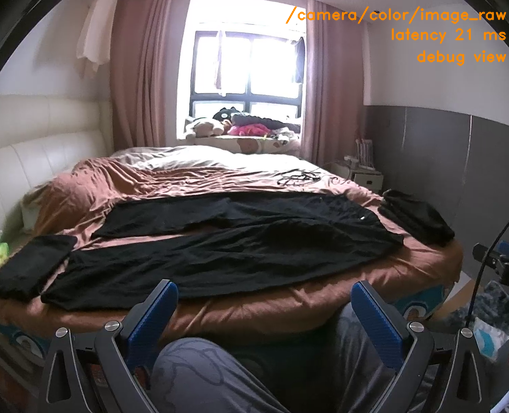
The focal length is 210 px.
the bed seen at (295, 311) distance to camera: 0.27 meters
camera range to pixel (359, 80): 1.69 meters
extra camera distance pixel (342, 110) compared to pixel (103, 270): 1.42 meters
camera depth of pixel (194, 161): 1.26 meters
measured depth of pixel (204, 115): 2.48 meters
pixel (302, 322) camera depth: 0.27 meters
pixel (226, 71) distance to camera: 2.25 meters
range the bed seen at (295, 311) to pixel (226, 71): 2.77 meters
